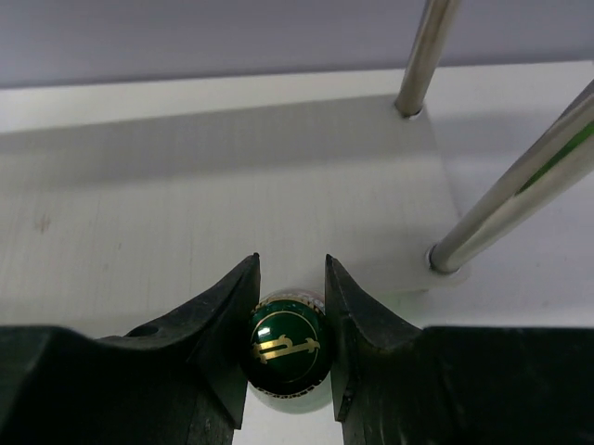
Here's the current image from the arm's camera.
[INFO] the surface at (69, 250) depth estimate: 313 millimetres
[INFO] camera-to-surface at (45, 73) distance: 443 millimetres
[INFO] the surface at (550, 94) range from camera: 440 millimetres
